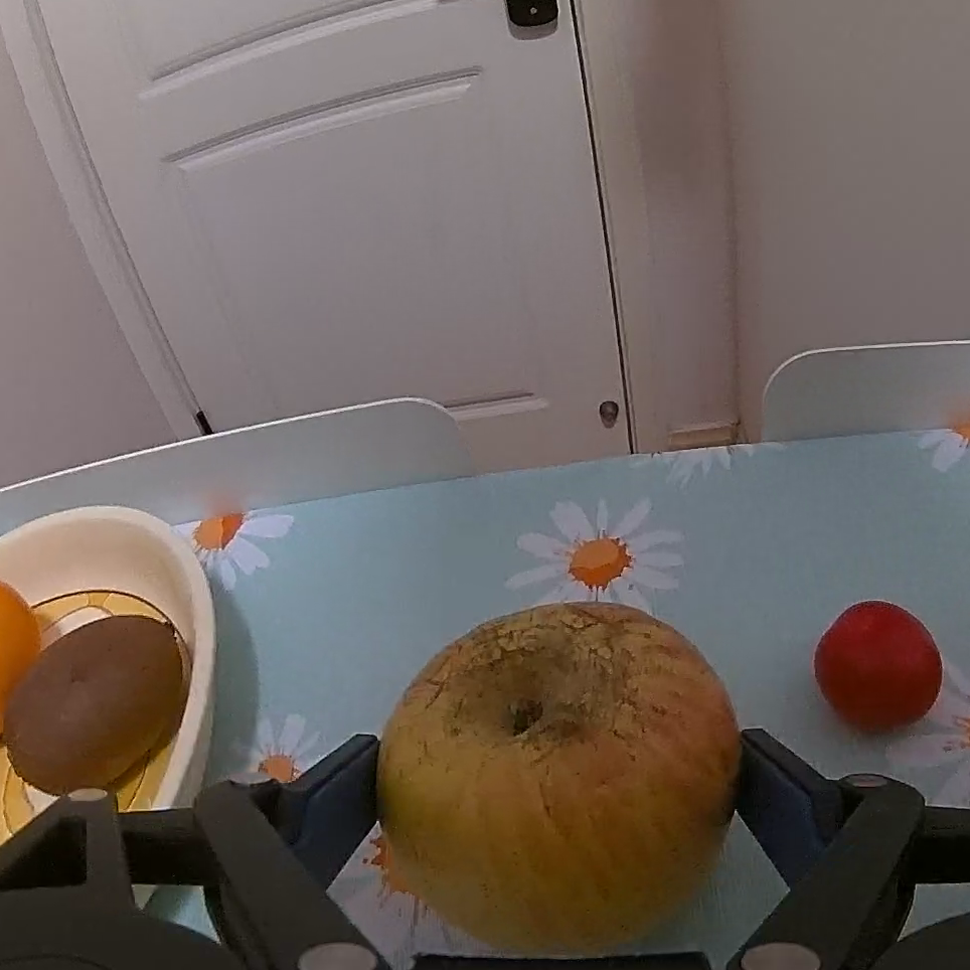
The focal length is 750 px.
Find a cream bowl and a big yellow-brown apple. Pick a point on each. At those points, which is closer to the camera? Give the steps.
Cream bowl: at (193, 585), depth ≈ 20.7 cm
Big yellow-brown apple: at (560, 776), depth ≈ 11.5 cm
Compare the depths: 11.5 < 20.7
Closer: big yellow-brown apple
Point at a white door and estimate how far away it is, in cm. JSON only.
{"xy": [369, 162], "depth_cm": 95.7}
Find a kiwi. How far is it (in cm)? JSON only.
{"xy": [93, 715], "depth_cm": 17.6}
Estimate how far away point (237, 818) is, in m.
0.088
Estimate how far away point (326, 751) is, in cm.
20.5
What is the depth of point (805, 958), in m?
0.061
